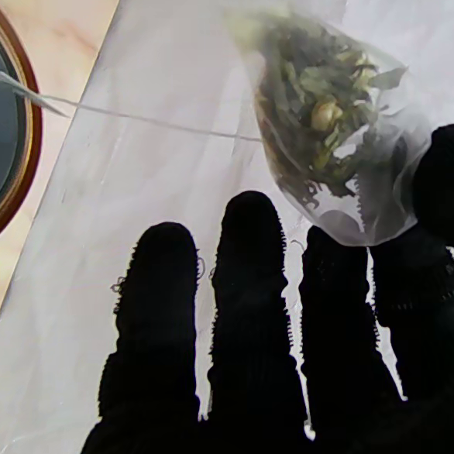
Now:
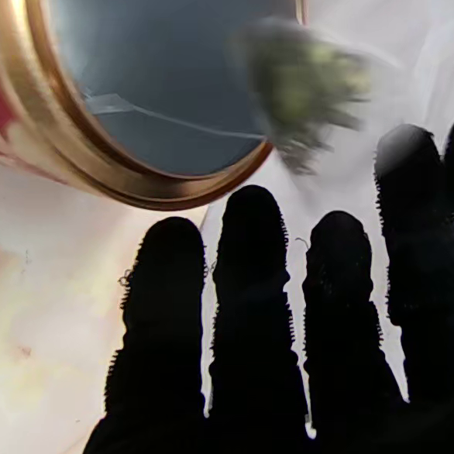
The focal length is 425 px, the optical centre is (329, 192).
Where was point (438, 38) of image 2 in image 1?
[241, 72]
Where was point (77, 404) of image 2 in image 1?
out of view
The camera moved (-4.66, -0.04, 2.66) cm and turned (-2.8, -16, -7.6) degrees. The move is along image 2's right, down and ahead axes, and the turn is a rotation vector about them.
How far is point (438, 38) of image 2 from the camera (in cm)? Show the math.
Same point in image 1: (241, 72)
Lens distortion: small
With the camera's turn undone = (241, 72) rotated by (2.8, 16, 7.6) degrees = (378, 48)
Parallax in x = 378 - 438 = -60 px
Pixels from centre = 378 - 329 = 49 px
Depth = (focal length × move right - pixels from centre × move ahead) / parallax = (425 × (-4.66) - 49 × 2.66) / (-60) = (-1980.5 - 130.34) / (-60) = -2110.84 / (-60) = 35.2 cm
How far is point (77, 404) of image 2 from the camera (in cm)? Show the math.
Same point in image 1: out of view, so can't triangulate
Depth by eye ≈ 29.2 cm
